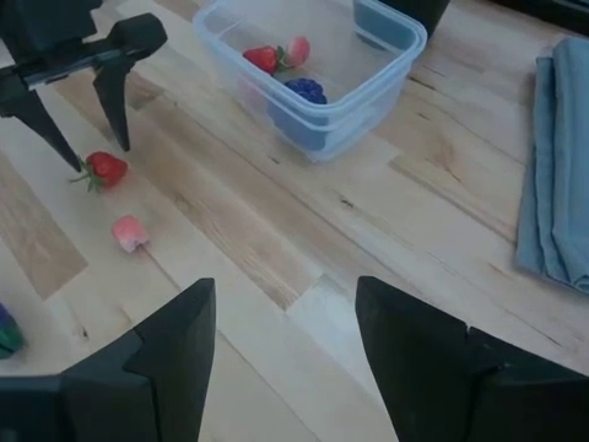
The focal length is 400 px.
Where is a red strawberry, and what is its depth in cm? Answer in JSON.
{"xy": [104, 167], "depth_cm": 35.5}
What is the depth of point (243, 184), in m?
0.35
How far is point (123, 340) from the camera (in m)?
0.07
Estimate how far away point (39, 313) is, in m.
0.32
